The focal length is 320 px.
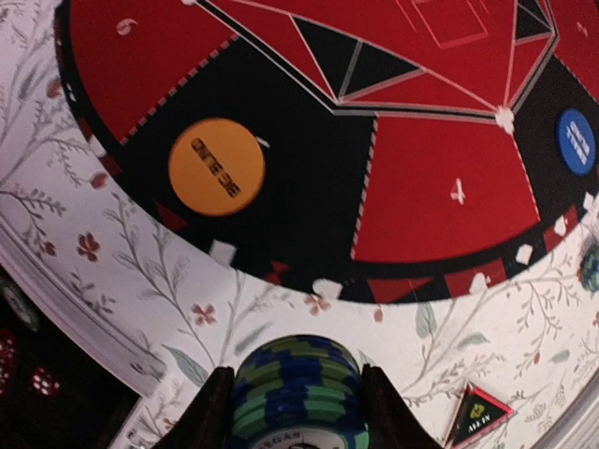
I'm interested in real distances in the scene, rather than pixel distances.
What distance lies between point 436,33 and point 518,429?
1.024 ft

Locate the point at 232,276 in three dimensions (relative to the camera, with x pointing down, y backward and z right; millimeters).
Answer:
(29, -164, -34)

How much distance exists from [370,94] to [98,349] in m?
0.198

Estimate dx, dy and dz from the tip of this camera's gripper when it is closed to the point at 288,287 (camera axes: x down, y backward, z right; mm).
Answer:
(-17, -70, -5)

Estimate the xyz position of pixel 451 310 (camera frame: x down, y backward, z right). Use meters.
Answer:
(0.054, -0.173, 0.094)

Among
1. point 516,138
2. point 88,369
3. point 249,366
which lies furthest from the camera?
point 516,138

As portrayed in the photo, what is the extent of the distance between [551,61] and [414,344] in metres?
0.228

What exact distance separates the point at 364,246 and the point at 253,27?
13.5 centimetres

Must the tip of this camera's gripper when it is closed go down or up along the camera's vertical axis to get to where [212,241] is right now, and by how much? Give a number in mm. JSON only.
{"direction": "up", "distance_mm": 41}

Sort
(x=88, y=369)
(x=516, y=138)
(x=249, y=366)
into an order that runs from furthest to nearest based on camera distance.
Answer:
(x=516, y=138), (x=88, y=369), (x=249, y=366)

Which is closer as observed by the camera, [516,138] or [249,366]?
[249,366]

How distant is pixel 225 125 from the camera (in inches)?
6.05

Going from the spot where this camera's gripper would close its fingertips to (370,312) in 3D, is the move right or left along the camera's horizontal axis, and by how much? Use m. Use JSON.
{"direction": "right", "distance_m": 0.040}

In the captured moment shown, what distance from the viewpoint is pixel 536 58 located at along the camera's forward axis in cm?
16.4

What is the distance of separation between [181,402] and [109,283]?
3.34 inches

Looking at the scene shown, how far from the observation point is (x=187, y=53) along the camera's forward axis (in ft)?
0.500

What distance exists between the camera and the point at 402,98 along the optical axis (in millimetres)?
161

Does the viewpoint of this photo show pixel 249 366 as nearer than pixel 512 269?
Yes

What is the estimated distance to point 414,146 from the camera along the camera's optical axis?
16.3 centimetres

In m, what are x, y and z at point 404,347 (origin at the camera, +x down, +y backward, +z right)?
(0.076, -0.172, 0.064)

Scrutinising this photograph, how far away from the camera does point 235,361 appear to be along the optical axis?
0.167 metres

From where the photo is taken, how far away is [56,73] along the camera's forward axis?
14.9 cm

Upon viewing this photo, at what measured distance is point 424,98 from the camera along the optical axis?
16.1cm

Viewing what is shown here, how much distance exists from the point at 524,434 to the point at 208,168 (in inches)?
12.90

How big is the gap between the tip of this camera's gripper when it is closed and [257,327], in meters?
0.076

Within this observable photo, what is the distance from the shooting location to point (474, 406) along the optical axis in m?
0.174
